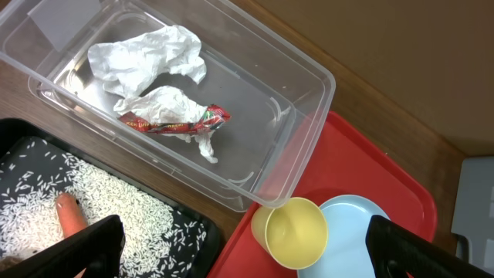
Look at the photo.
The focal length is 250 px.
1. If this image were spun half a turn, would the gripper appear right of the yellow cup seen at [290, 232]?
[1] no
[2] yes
[2]
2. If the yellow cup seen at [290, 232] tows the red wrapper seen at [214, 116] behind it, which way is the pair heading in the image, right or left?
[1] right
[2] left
[1]
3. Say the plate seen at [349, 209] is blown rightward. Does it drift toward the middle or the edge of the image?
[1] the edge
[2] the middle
[1]
